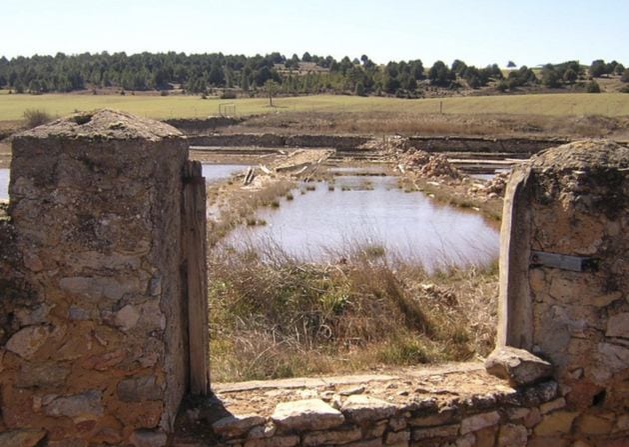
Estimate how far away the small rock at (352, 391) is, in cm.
452.0
